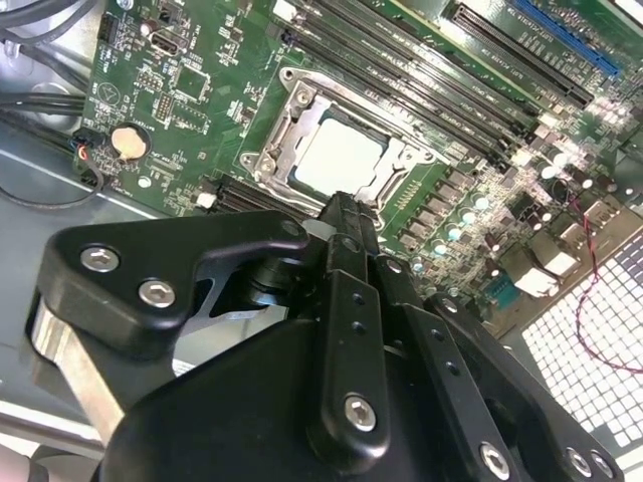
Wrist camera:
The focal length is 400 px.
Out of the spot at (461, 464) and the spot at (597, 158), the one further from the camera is the spot at (597, 158).
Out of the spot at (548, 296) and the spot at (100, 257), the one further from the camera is the spot at (548, 296).
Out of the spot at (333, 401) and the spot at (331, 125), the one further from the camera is the spot at (331, 125).
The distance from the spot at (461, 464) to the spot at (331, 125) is 189 mm.
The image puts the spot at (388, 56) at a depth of 206 mm.
